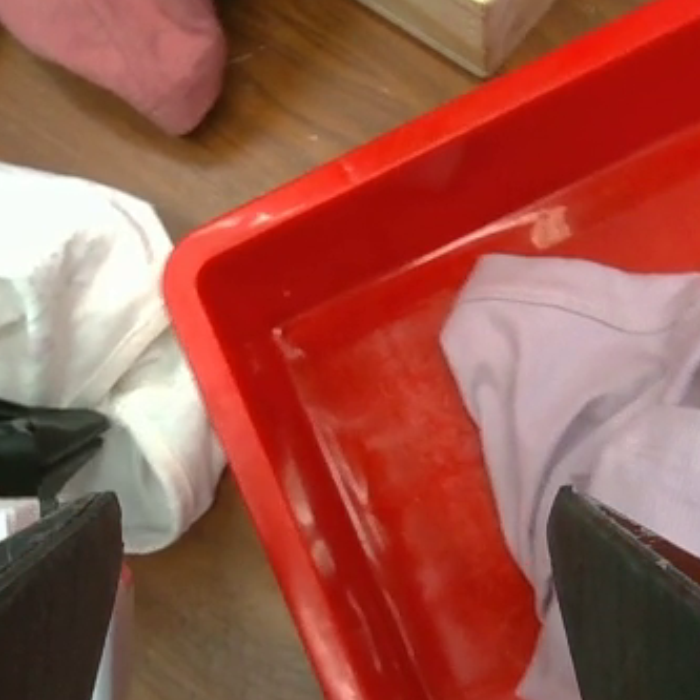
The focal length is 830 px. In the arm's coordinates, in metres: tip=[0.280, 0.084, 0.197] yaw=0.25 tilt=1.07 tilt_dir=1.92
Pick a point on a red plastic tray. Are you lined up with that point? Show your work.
Red plastic tray: at (280, 293)
Where the gripper would land, going straight down: (425, 540)
Gap right in the image ~ -0.052 m
Gap up in the image ~ 0.095 m
Image right, in the arm's axes = (cos(yaw), sin(yaw)) = (cos(0.25), sin(0.25)) = (0.969, 0.247)
Image up, in the arm's axes = (-sin(yaw), cos(yaw)) = (-0.247, 0.969)
Move = gap right * image right + gap up * image up = -0.052 * (0.969, 0.247) + 0.095 * (-0.247, 0.969) = (-0.074, 0.079) m
Target = tip + move = (0.280, 0.084) + (-0.074, 0.079) = (0.206, 0.163) m
Length of the move = sqrt((-0.074)**2 + 0.079**2) = 0.108 m
Lined up (within 0.02 m)? 0.108 >= 0.02, so no
